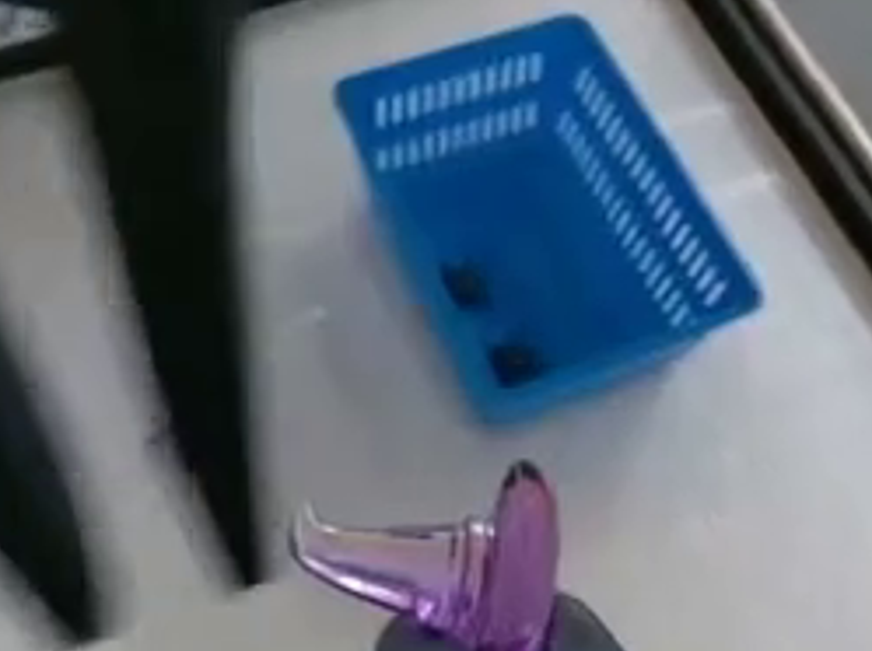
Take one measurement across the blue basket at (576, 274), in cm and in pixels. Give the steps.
True span ≈ 11.8 cm
Edge pixels: (403, 273), (664, 136)
Span in pixels = √((664 - 403)² + (273 - 136)²) = 295 px
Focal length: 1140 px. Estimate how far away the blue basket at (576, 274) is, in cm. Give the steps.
Depth = focal length × true span / span in pixels = 1140 × 11.8 / 295 = 45.6 cm
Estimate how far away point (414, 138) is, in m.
0.479
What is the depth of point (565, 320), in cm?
46.8
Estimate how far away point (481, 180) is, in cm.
49.6
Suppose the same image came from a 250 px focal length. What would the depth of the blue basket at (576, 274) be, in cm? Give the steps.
Depth = focal length × true span / span in pixels = 250 × 11.8 / 295 = 10.0 cm
